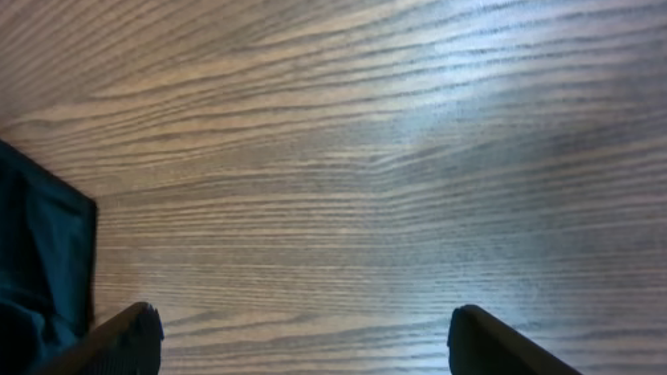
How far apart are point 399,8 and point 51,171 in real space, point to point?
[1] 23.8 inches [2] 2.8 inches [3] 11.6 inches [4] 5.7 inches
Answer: 3
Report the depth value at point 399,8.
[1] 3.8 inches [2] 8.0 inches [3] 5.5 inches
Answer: 2
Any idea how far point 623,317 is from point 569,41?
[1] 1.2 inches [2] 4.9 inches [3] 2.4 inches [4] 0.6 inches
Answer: 2
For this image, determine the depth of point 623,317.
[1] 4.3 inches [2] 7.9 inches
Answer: 2
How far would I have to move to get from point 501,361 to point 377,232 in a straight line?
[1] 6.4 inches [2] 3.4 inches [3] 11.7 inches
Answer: 1
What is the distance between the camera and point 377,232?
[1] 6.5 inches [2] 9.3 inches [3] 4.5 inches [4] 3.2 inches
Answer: 2
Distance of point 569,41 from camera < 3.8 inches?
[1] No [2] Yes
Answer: 1
